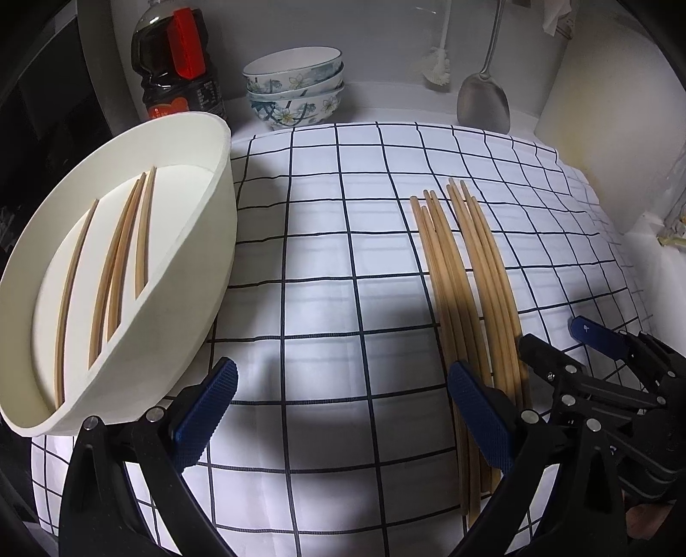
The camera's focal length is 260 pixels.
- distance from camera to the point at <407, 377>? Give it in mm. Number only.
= 143
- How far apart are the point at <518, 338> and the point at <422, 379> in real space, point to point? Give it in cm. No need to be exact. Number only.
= 8
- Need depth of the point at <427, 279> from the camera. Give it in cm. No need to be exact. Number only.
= 18
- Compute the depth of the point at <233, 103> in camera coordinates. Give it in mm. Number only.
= 291
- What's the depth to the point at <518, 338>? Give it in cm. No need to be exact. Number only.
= 15
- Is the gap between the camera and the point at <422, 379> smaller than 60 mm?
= No
